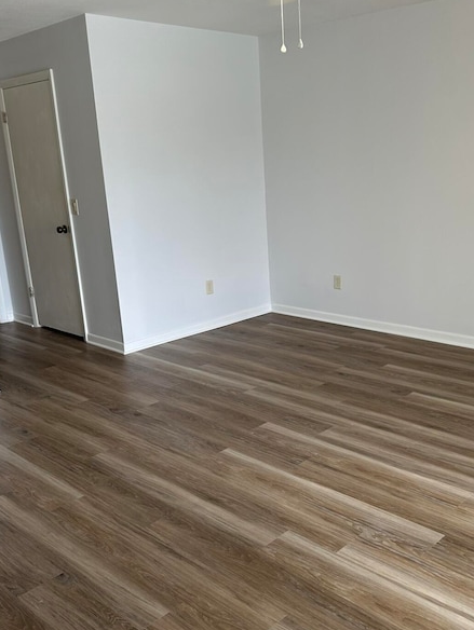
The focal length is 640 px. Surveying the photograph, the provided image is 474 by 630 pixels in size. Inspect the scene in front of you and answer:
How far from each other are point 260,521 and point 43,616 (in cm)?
87

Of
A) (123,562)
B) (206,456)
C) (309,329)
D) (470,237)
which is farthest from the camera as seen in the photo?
(309,329)

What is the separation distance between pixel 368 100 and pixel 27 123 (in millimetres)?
2676

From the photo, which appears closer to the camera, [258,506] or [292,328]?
[258,506]

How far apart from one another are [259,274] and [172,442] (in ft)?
9.09

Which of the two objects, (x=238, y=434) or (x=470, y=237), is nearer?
(x=238, y=434)

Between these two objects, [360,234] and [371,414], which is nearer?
[371,414]

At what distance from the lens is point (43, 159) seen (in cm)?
514

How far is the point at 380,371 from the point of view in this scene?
418 centimetres

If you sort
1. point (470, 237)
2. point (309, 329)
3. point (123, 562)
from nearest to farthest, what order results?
point (123, 562) → point (470, 237) → point (309, 329)

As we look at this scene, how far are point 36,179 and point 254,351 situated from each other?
2.29 metres

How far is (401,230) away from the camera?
188 inches

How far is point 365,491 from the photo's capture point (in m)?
2.71

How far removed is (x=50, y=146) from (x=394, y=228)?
2.72 meters

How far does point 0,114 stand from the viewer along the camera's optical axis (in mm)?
5461

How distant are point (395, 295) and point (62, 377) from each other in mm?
2557

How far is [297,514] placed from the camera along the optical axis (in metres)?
2.58

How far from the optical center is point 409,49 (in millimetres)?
4449

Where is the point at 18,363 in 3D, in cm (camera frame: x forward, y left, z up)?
(486, 163, -36)

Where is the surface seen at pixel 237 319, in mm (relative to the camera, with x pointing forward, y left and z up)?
(5690, -3, -44)

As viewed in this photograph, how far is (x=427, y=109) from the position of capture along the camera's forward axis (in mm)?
4463

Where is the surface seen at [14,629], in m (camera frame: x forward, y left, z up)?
(2.05, 0.70, -1.00)

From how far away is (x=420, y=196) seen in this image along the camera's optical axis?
4.61 metres
